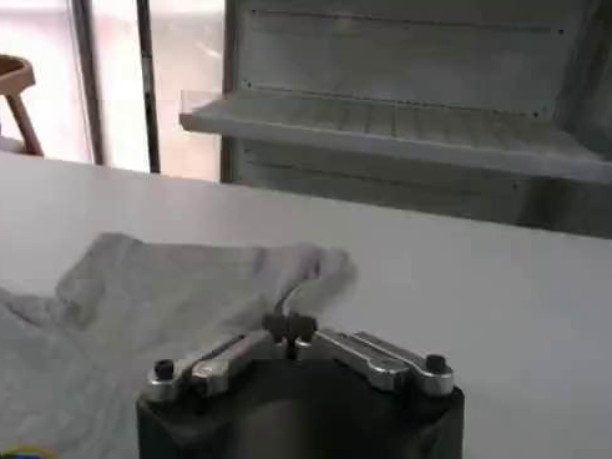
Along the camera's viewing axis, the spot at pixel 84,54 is 154.6 cm out.
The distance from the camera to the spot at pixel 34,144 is 138.5 cm.
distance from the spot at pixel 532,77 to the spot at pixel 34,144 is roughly 156.9 cm
